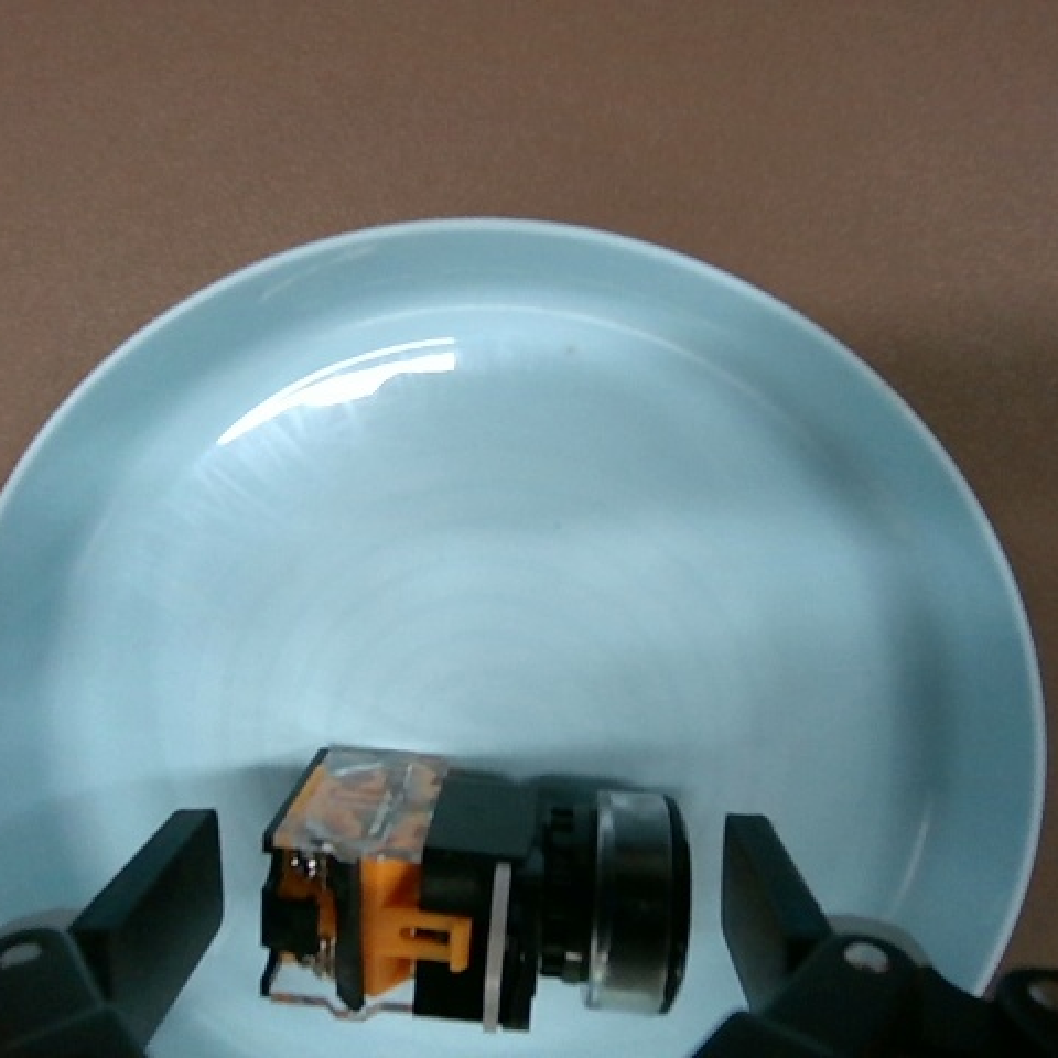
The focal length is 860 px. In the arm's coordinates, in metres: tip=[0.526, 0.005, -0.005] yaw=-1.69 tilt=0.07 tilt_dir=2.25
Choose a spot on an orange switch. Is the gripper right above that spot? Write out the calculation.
Orange switch: pixel (474, 913)
Going straight down, the gripper lands at: (471, 861)
Error right in the picture ≈ 0.005 m
Error up in the picture ≈ 0.011 m, after correcting for the viewing angle (in raw pixels, the point is below the landing spot)
Picture right, in the arm's axes = (cos(yaw), sin(yaw)) = (cos(-1.69), sin(-1.69)) = (-0.119, -0.993)
Picture up, in the arm's axes = (-sin(yaw), cos(yaw)) = (0.993, -0.119)
Move = error right × picture right + error up × picture up = 0.005 × (-0.119, -0.993) + 0.011 × (0.993, -0.119) = (0.010, -0.006) m
Target = tip + move = (0.526, 0.005) + (0.010, -0.006) = (0.536, -0.001) m
Distance to move = √(0.010² + (-0.006)²) = 0.012 m
Lined up (within 0.02 m)? 0.012 < 0.02, so yes
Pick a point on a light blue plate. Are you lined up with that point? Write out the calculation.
Light blue plate: pixel (474, 488)
Going straight down, the gripper lands at: (471, 861)
Error right in the picture ≈ 0.003 m
Error up in the picture ≈ 0.072 m
Picture right, in the arm's axes = (cos(yaw), sin(yaw)) = (cos(-1.69), sin(-1.69)) = (-0.119, -0.993)
Picture up, in the arm's axes = (-sin(yaw), cos(yaw)) = (0.993, -0.119)
Move = error right × picture right + error up × picture up = 0.003 × (-0.119, -0.993) + 0.072 × (0.993, -0.119) = (0.071, -0.012) m
Target = tip + move = (0.526, 0.005) + (0.071, -0.012) = (0.597, -0.007) m
Distance to move = √(0.071² + (-0.012)²) = 0.072 m
Lined up (within 0.02 m)? 0.072 ≥ 0.02, so no
